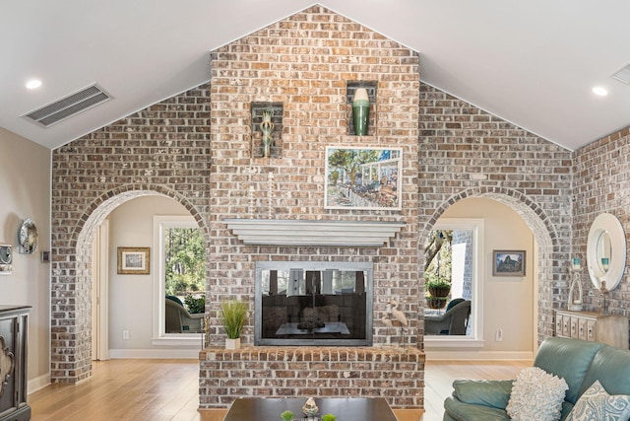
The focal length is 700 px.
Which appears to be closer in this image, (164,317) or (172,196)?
(172,196)

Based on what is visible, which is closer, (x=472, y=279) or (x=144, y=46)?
(x=144, y=46)

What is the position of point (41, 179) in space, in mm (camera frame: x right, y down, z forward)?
(-2939, -328, 7543)

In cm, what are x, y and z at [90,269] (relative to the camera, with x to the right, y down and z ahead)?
(-262, 69, 818)

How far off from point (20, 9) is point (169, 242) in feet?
19.6

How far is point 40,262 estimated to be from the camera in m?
7.46

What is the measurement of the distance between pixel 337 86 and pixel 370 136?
1.93 ft

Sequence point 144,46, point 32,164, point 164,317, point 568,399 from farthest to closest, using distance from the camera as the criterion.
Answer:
point 164,317 → point 32,164 → point 144,46 → point 568,399

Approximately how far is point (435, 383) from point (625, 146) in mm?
3265

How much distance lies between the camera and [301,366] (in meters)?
6.45

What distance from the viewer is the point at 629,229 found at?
6.19m

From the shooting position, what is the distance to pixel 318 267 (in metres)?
6.77

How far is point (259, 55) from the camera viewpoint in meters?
6.79

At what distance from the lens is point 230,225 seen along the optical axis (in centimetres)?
658

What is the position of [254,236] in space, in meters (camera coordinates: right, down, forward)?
(-0.57, 0.24, 6.57)

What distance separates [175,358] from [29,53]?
534 cm

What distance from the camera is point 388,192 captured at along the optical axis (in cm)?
673

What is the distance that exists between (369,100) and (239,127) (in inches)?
51.4

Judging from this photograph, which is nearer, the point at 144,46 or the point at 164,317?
the point at 144,46

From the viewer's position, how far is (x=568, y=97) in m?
6.13

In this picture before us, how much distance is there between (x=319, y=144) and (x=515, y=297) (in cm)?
446

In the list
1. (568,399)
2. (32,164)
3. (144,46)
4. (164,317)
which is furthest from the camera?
(164,317)

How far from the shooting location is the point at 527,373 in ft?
14.2
